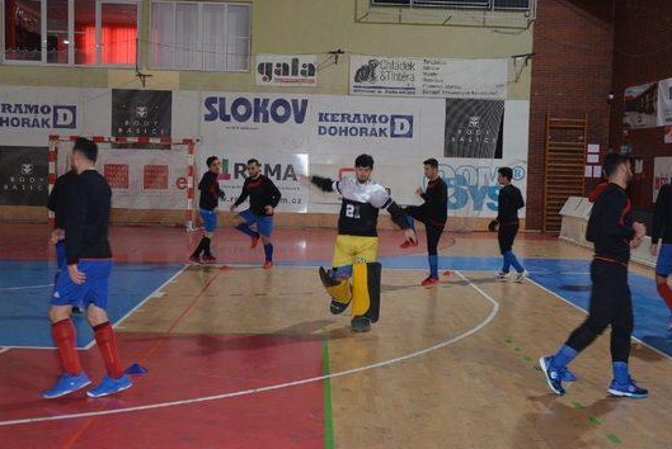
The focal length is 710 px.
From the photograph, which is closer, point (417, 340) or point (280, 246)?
point (417, 340)

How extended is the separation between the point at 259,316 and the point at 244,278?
3014 millimetres

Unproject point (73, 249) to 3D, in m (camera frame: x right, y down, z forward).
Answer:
(-2.07, 0.19, 5.55)

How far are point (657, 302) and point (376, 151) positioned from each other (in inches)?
486

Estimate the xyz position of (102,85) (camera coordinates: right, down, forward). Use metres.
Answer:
(-7.23, -4.30, 21.72)

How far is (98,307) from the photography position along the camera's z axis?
5796 millimetres

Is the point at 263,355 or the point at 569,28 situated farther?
the point at 569,28

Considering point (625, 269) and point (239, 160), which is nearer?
point (625, 269)

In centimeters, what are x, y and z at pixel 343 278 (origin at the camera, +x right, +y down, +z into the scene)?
(9, 65, 850)

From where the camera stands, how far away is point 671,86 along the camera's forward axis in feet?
60.7

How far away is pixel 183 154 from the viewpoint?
21828mm

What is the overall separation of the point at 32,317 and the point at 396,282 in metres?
5.91

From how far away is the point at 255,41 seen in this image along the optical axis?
21.7 m

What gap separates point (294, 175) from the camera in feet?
72.3

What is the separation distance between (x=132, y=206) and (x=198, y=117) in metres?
3.43

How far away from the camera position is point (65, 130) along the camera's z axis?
71.2 feet

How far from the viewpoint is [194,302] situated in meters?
9.86

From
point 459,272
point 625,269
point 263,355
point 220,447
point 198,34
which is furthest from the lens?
point 198,34

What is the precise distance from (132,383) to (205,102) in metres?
16.7

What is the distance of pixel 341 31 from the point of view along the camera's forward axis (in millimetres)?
21859

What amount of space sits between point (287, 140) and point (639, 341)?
1516cm

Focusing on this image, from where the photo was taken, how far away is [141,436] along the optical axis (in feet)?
16.1

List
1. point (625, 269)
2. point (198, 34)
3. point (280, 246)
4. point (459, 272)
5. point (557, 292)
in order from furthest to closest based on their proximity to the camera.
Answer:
1. point (198, 34)
2. point (280, 246)
3. point (459, 272)
4. point (557, 292)
5. point (625, 269)
